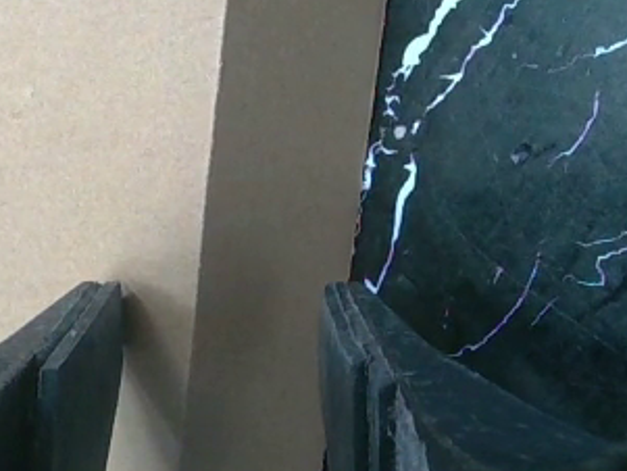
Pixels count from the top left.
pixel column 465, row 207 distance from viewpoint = 18 centimetres
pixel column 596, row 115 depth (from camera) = 16 centimetres
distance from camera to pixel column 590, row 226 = 17 centimetres
